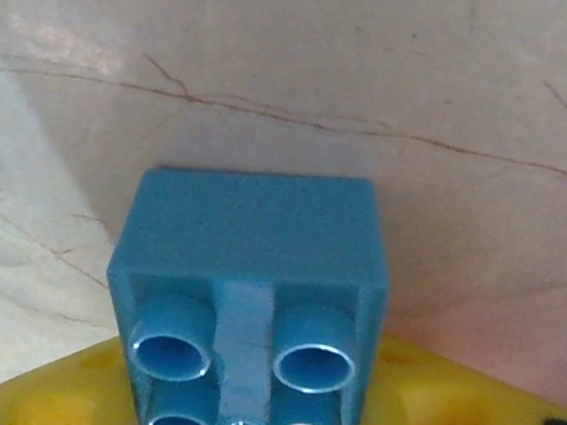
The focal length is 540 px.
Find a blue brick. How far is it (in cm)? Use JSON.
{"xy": [249, 278], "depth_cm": 6.1}
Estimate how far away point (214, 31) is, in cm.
6.3
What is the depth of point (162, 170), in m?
0.076
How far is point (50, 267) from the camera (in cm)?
9.2
